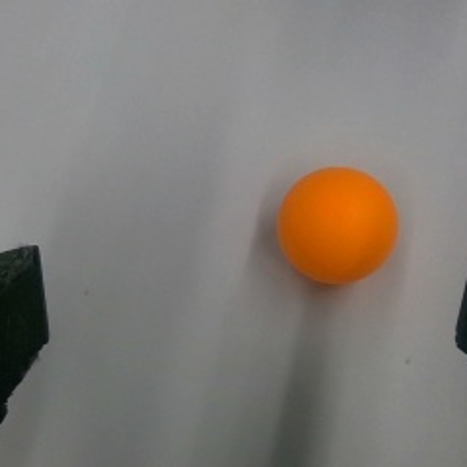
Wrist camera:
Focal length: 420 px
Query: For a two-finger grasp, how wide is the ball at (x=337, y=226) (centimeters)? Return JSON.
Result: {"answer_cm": 3.8}
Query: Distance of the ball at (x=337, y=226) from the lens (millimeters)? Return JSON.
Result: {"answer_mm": 131}
